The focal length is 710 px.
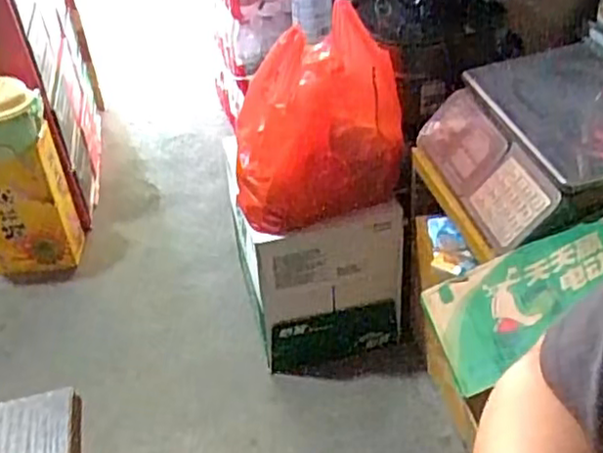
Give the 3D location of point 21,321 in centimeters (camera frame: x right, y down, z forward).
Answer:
(-62.7, 21.2, 158.7)

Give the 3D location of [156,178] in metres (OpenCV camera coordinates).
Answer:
(-0.410, -0.136, 2.010)

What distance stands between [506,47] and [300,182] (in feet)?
1.649

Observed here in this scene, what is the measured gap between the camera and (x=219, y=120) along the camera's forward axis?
8.063ft

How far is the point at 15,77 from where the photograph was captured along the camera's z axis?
148.1 cm

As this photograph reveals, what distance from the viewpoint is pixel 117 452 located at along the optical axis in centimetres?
130.4

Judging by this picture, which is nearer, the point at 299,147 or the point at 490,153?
the point at 490,153

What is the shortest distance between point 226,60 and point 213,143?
0.236 m

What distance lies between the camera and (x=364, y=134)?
121.7 cm

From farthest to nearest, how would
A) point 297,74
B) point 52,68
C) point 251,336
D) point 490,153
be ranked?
point 52,68
point 251,336
point 297,74
point 490,153

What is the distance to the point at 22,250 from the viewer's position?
1675 mm

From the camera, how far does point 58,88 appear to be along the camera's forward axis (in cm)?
172.6

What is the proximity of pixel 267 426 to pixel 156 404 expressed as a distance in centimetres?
22.4

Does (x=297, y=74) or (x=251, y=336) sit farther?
(x=251, y=336)

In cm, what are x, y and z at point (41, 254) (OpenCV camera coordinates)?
(-62.0, 6.8, 169.2)

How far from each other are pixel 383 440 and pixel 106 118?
1418 mm

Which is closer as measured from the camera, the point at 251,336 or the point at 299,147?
the point at 299,147

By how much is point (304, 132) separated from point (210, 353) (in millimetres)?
558

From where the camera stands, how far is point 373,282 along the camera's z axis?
1359 mm

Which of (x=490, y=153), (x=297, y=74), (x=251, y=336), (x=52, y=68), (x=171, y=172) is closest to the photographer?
(x=490, y=153)

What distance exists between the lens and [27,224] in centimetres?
162.6

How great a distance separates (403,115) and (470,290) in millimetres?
421

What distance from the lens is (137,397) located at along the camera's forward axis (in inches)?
55.45
